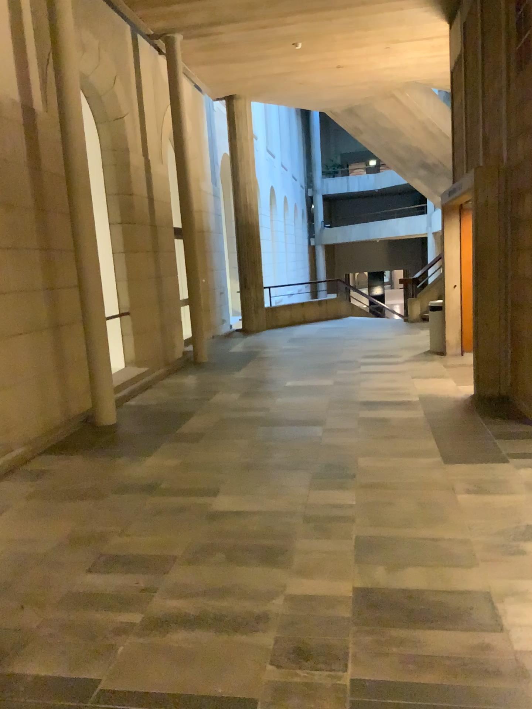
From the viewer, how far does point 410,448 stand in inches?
176

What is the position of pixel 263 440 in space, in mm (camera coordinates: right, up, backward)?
(-13, -783, -4938)

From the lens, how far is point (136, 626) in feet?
8.25

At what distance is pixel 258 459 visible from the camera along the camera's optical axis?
14.7 ft

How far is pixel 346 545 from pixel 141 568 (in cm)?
106

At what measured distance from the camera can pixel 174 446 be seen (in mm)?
4961

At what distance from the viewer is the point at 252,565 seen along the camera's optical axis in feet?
9.68

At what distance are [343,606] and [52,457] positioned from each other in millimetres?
3177

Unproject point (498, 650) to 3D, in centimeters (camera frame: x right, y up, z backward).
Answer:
(87, -114, -221)

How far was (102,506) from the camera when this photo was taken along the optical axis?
3.81m

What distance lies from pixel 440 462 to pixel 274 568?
5.71ft

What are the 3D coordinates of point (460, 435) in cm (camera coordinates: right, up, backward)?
(155, -70, -468)

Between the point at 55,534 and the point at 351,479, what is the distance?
1.89 m

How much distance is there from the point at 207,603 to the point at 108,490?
1679 mm

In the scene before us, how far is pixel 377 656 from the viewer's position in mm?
2225

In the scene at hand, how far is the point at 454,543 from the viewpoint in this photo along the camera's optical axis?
3027 mm

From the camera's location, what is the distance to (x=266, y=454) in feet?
15.1

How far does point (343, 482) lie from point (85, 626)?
6.31ft
